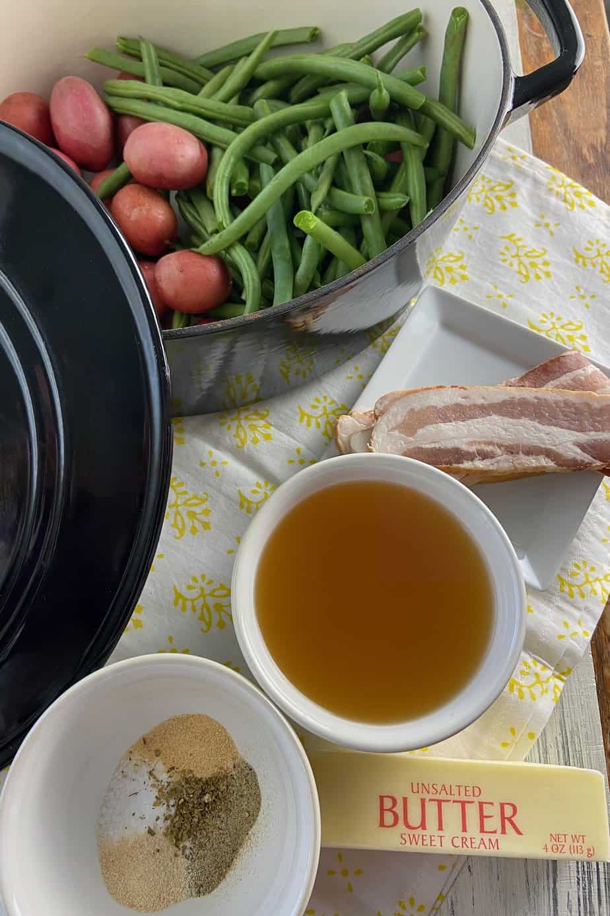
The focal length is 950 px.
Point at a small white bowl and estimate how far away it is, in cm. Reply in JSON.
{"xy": [489, 553], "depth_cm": 37.7}
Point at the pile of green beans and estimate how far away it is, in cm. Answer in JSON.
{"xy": [301, 147], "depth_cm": 44.0}
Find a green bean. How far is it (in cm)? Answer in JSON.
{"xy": [285, 173], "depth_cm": 40.6}
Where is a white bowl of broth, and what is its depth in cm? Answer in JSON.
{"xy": [377, 603], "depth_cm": 38.0}
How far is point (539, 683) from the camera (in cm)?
39.7
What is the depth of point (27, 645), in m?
0.313
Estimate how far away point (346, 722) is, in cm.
35.6
